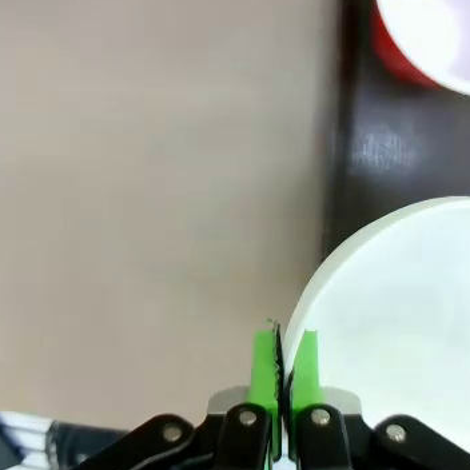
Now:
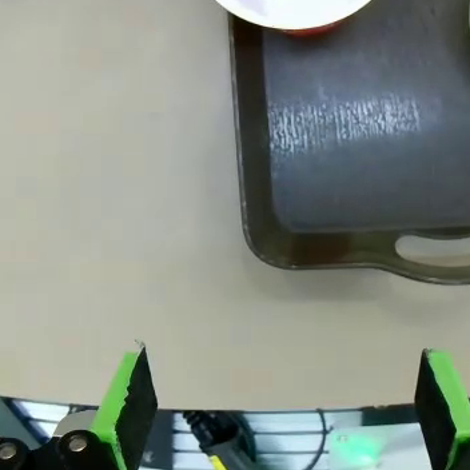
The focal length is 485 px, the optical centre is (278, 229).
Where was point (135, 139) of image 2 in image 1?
[204, 145]
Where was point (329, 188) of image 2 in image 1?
hidden
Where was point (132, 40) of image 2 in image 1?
[214, 37]
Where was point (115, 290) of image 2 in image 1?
[157, 306]
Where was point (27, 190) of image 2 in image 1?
[64, 185]
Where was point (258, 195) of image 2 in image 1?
[337, 222]
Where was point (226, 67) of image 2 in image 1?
[314, 83]
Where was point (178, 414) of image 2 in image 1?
hidden
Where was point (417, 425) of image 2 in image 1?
hidden
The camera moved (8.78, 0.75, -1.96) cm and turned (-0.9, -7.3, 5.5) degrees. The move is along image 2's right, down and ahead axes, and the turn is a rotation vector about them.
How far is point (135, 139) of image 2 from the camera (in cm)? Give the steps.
Match in image 1: (204, 145)
Lens distortion: too large to triangulate
Estimated depth ≈ 33.1 cm
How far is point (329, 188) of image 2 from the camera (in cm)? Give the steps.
Match in image 1: hidden, so can't triangulate
Estimated depth ≈ 32.7 cm
